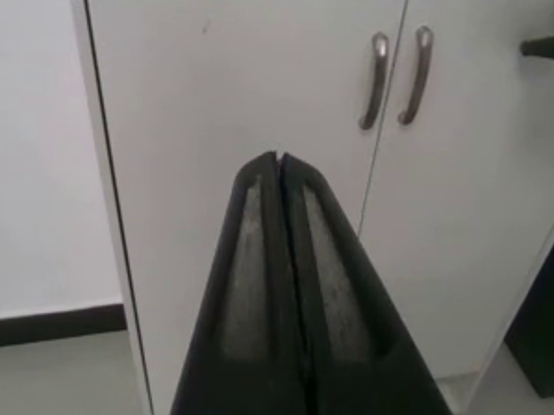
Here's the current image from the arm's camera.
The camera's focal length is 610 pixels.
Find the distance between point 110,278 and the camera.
41.4 inches

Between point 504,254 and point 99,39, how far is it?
22.4 inches

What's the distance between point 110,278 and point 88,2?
28.2 inches

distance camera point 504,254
30.5 inches

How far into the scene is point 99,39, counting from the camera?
16.8 inches

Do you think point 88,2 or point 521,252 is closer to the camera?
point 88,2

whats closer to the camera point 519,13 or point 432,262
point 519,13

